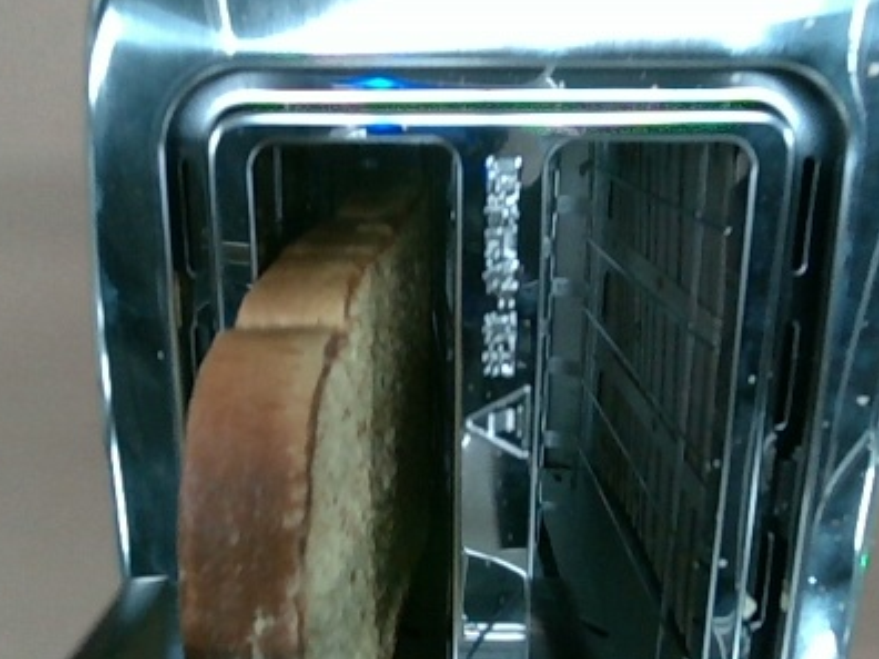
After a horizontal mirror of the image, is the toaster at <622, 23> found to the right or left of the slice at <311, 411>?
left

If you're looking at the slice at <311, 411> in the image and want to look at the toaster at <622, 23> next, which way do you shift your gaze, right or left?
right

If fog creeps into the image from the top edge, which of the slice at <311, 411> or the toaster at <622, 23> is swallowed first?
the toaster

